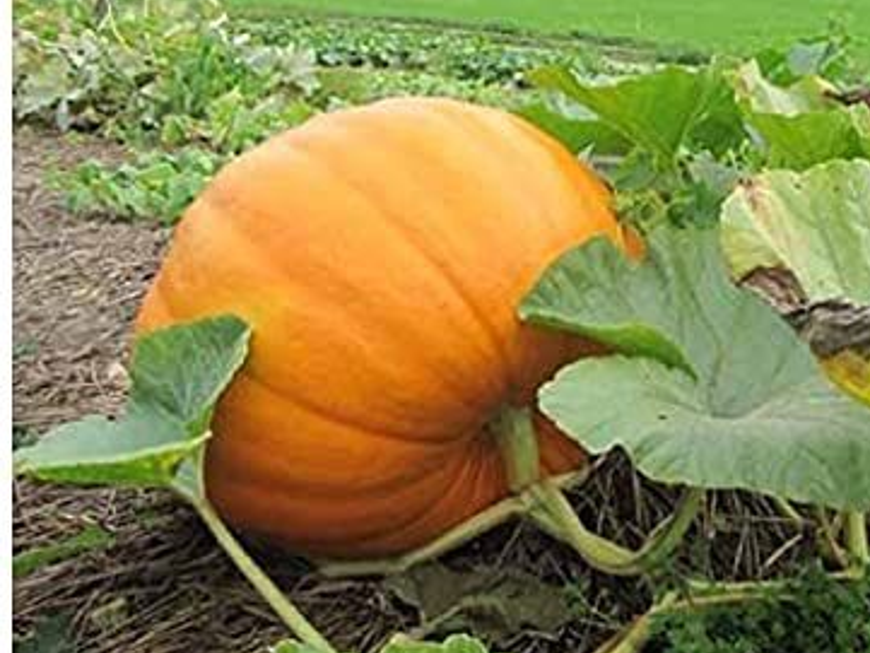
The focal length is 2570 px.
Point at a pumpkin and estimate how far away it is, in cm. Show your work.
Pixel: (377, 316)
Edge pixels: (290, 548), (463, 104)
Span in pixels = sqrt((463 - 290)^2 + (548 - 104)^2) = 477 px
True span: about 46.0 cm
Distance = focal length * true span / span in pixels = 2570 * 46.0 / 477 = 247.8 cm
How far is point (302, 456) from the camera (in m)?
2.458
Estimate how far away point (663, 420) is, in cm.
215.7
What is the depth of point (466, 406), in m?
2.474
